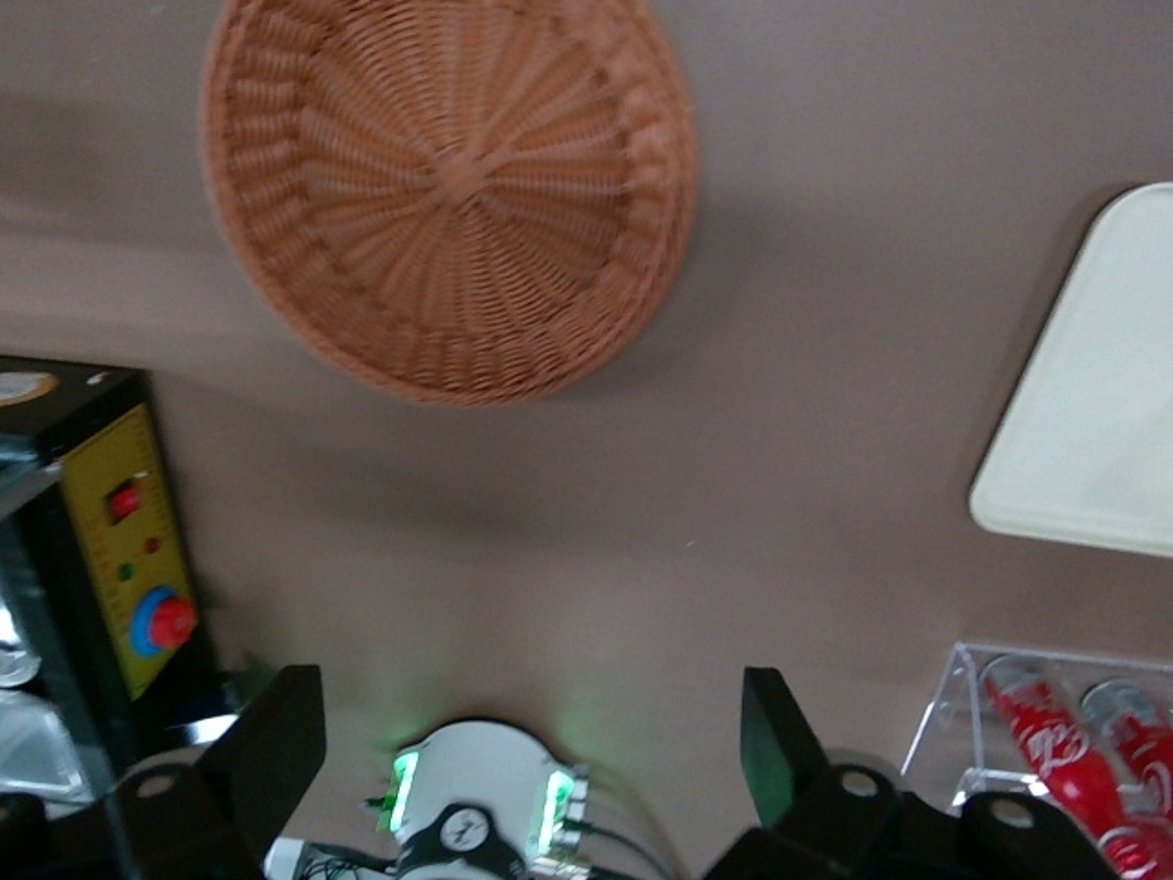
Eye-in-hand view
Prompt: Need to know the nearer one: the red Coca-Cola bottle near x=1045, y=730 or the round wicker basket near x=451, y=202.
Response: The round wicker basket

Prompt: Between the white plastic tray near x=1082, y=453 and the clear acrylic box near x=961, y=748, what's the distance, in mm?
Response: 329 millimetres

